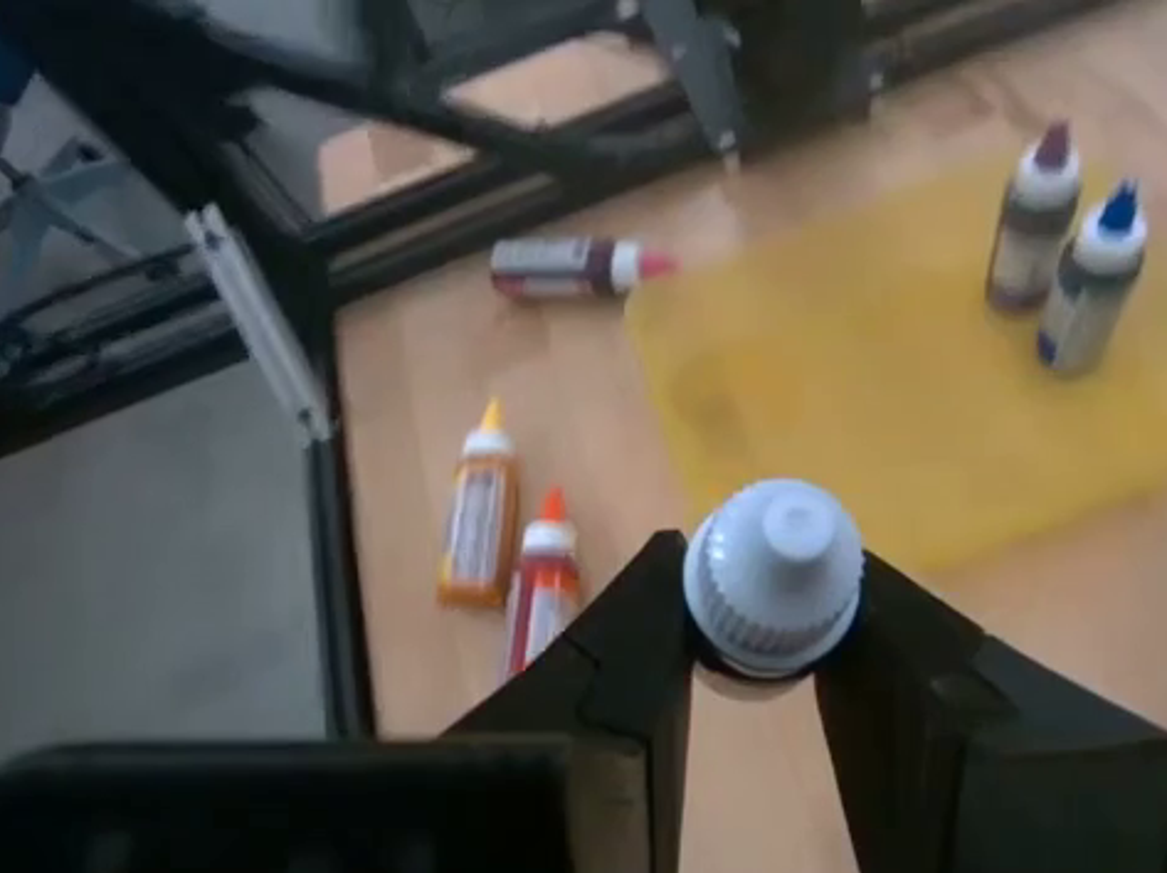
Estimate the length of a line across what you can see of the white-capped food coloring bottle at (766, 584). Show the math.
Actual size ≈ 1.9 cm
Edges: (701, 633), (851, 521)
Size in the image = √((851 - 701)² + (633 - 521)²) = 187 px
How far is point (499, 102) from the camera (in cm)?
64.8
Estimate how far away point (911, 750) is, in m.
0.071
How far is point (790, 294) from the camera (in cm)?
48.7
